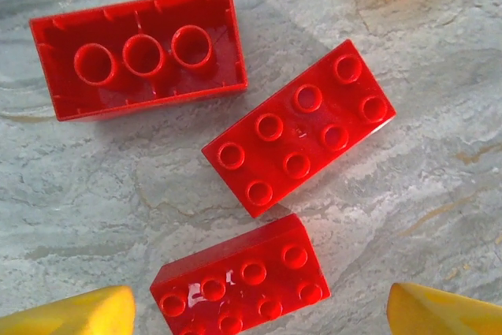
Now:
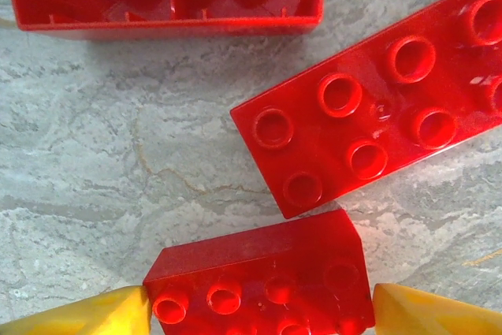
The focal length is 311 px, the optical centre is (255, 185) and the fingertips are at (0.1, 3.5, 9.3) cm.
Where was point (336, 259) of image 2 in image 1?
[289, 245]
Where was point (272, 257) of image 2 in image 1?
[244, 251]
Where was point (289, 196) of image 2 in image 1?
[251, 200]
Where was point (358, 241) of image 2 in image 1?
[303, 228]
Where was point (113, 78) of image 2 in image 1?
[116, 143]
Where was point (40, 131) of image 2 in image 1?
[64, 190]
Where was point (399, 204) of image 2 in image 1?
[338, 198]
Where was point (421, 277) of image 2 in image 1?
[371, 252]
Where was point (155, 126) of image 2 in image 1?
[150, 172]
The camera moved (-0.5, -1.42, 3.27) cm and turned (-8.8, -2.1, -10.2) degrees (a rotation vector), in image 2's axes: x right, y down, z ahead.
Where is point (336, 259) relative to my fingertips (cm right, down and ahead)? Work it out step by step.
Same point in image 1: (289, 245)
Lens distortion: small
Corrected for the turn = (289, 245) rotated by (8.8, 2.1, 10.2) degrees = (293, 203)
Parallax in y = 203 - 259 = -56 px
Pixels from centre = 203 - 185 = 18 px
Depth = (focal length * move down - pixels from centre * move ahead) / parallax = (311 * (-1.42) - 18 * 3.27) / (-56) = (-441.62 - 58.86) / (-56) = -500.48 / (-56) = 8.9 cm
Right of the camera = (x - centre x) * depth / focal length = (336 - 255) * 8.9 / 311 = 2.3 cm
Down from the camera = (y - centre y) * depth / focal length = (259 - 185) * 8.9 / 311 = 2.1 cm
From the fingertips = (right, down, depth) - fingertips = (2.3, 2.1, 8.9) - (0.1, 3.5, 9.3) = (2.2, -1.4, -0.4) cm
Between the fingers? maybe
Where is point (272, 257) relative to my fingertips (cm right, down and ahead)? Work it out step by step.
Same point in image 1: (244, 251)
Lens distortion: small
Corrected for the turn = (244, 251) rotated by (8.8, 2.1, 10.2) degrees = (248, 201)
Parallax in y = 201 - 257 = -56 px
Pixels from centre = 201 - 185 = 16 px
Depth = (focal length * move down - pixels from centre * move ahead) / parallax = (311 * (-1.42) - 16 * 3.27) / (-56) = (-441.62 - 52.32) / (-56) = -493.94 / (-56) = 8.8 cm
Right of the camera = (x - centre x) * depth / focal length = (272 - 255) * 8.8 / 311 = 0.5 cm
Down from the camera = (y - centre y) * depth / focal length = (257 - 185) * 8.8 / 311 = 2.0 cm
From the fingertips = (right, down, depth) - fingertips = (0.5, 2.0, 8.8) - (0.1, 3.5, 9.3) = (0.4, -1.5, -0.5) cm
Between the fingers? maybe
